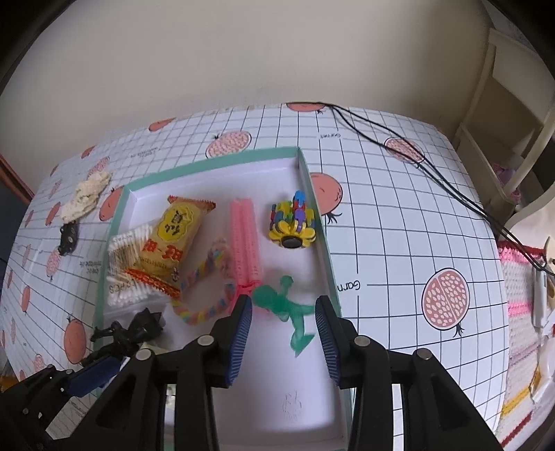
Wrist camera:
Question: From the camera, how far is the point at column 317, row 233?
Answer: 0.176 m.

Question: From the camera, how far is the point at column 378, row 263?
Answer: 0.184 m.

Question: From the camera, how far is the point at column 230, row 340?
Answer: 0.078 m.

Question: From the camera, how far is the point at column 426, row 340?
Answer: 0.146 m.

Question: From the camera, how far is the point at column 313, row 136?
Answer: 0.268 m.

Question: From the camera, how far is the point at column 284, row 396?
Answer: 0.137 m.

